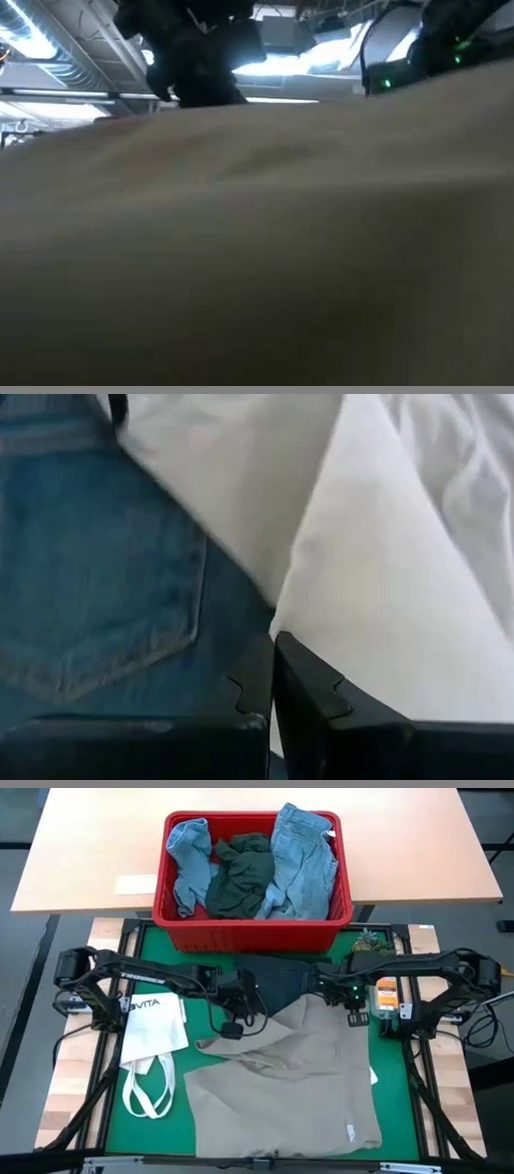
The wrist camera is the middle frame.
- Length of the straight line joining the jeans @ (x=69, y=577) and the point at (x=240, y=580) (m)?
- Looks like 0.092 metres.
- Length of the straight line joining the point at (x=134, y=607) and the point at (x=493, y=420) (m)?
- Looks like 0.212 metres.
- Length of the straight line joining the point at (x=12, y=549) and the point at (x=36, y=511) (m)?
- Looks like 0.026 metres.
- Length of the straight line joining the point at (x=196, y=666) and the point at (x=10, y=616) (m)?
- Looks like 0.104 metres.
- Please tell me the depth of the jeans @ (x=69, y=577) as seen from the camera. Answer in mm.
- That's 177 millimetres.
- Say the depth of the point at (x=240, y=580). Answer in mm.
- Close to 176 millimetres.
